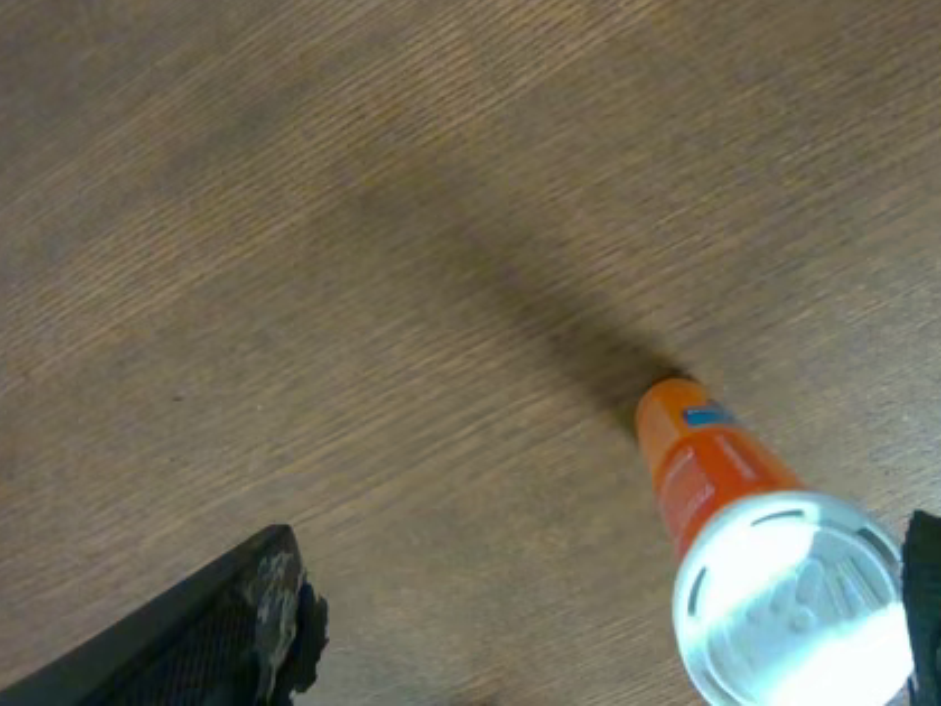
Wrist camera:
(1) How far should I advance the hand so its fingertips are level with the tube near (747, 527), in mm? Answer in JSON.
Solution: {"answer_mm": 6}
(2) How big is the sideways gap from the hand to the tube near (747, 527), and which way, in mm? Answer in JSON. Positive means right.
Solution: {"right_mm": 24}
